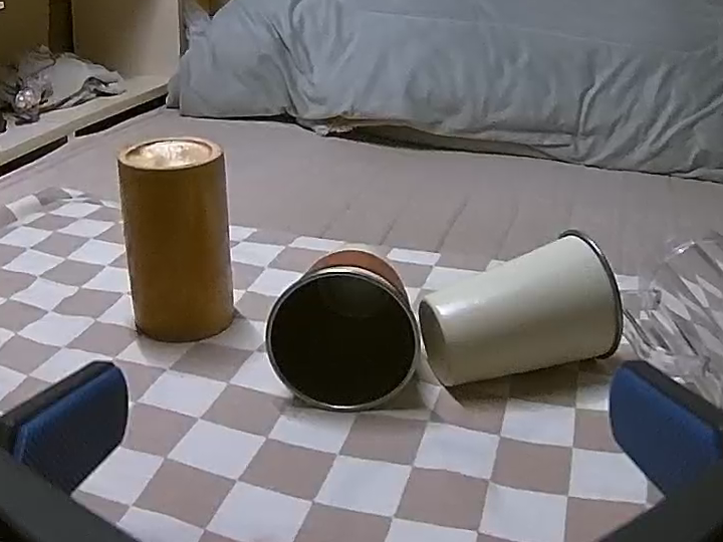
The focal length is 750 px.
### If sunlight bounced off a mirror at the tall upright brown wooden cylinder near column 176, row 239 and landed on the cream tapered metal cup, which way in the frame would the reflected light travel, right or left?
right

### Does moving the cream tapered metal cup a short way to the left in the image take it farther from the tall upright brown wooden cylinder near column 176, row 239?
no

